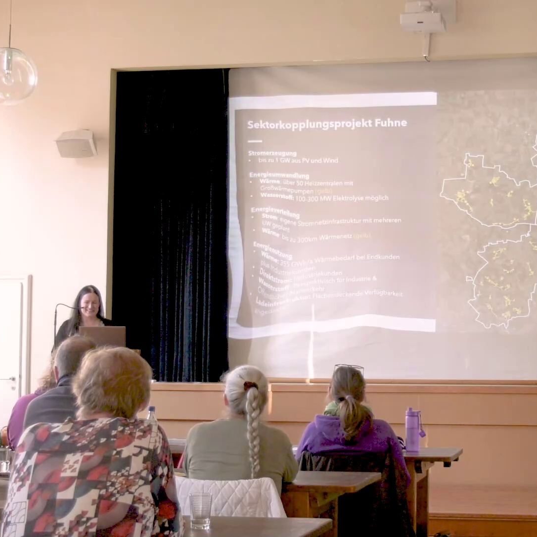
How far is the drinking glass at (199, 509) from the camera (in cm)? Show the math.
Opposite edges: (200, 492), (200, 529)
Actual size ~ 10.6 cm
Size in pixels = 529 - 492 = 37 px
Focal length ~ 920 px
Distance from the camera = focal length * actual size / size in pixels = 920 * 10.6 / 37 = 263.6 cm
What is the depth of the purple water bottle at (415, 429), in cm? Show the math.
Opposite edges: (412, 407), (412, 452)
Actual size ~ 22.3 cm
Size in pixels = 452 - 407 = 45 px
Distance from the camera = focal length * actual size / size in pixels = 920 * 22.3 / 45 = 455.9 cm
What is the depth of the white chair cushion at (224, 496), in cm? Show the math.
Opposite edges: (177, 495), (280, 497)
Actual size ~ 35.5 cm
Size in pixels = sqrt((280 - 177)**2 + (497 - 495)**2) = 103 px
Distance from the camera = focal length * actual size / size in pixels = 920 * 35.5 / 103 = 317.1 cm
